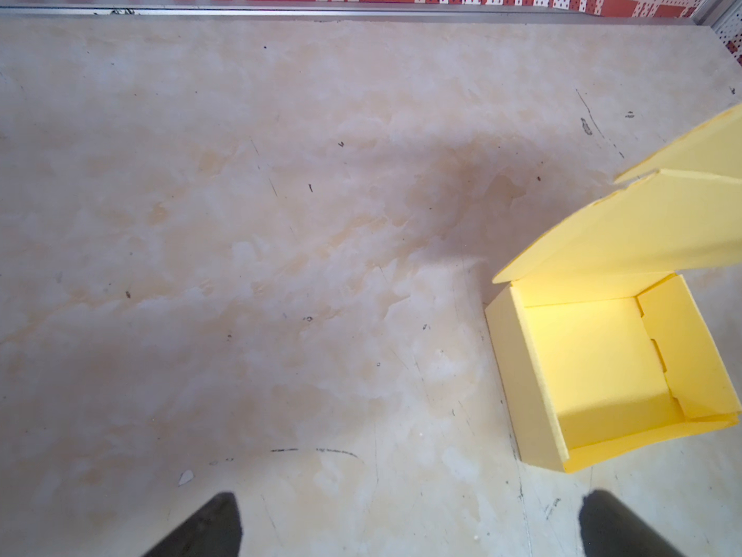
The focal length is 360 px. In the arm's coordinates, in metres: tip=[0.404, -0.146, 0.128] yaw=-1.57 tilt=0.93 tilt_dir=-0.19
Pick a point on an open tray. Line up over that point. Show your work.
Open tray: pixel (604, 370)
Spot straight below the gripper: (359, 503)
Error right in the image ≈ 0.184 m
Error up in the image ≈ 0.082 m
Image right, in the arm's axes = (cos(yaw), sin(yaw)) = (cos(-1.57), sin(-1.57)) = (0.001, -1.000)
Image up, in the arm's axes = (-sin(yaw), cos(yaw)) = (1.000, 0.001)
Move = error right × image right + error up × image up = 0.184 × (0.001, -1.000) + 0.082 × (1.000, 0.001) = (0.082, -0.184) m
New position = tip + move = (0.404, -0.146) + (0.082, -0.184) = (0.486, -0.330) m
Distance to move = √(0.082² + (-0.184)²) = 0.201 m
Already lined up (within 0.02 m)? 0.201 ≥ 0.02, so no
